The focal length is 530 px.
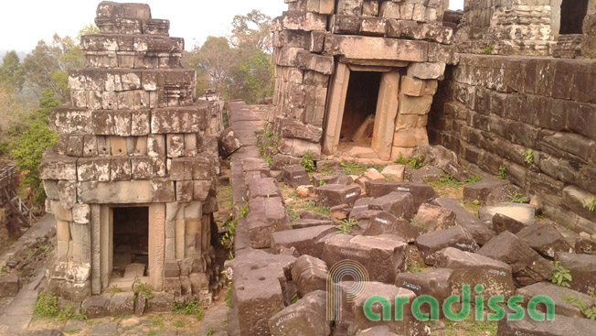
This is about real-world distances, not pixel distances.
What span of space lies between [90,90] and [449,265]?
675 cm

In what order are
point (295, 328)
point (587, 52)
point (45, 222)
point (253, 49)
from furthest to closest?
point (253, 49) > point (45, 222) > point (587, 52) > point (295, 328)

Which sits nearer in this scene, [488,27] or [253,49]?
[488,27]

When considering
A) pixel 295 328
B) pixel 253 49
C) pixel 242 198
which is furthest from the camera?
pixel 253 49

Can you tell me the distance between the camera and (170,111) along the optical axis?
8984 mm

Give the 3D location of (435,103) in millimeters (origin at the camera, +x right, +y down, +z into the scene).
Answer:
(2765, -1286, 10672)

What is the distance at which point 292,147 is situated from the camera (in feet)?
31.1

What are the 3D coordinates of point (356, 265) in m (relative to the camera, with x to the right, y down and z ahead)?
(0.51, 0.85, 4.61)

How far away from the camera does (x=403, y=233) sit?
18.9 feet

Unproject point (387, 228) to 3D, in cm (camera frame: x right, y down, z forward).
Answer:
(95, 64, 567)

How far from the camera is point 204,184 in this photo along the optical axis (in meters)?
9.11

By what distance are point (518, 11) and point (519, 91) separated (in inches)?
131

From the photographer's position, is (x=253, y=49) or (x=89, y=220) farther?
(x=253, y=49)

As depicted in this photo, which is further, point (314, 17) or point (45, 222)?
point (45, 222)

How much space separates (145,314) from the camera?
29.8 feet

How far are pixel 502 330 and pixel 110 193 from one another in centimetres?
696

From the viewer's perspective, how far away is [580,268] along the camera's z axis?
14.9 feet

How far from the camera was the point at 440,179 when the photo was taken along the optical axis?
8.35 m

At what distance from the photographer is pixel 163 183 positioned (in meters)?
9.03

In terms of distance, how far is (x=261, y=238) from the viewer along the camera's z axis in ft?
19.4

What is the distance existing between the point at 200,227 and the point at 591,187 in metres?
6.26

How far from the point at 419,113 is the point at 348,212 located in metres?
3.97

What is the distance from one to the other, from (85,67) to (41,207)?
13712 millimetres
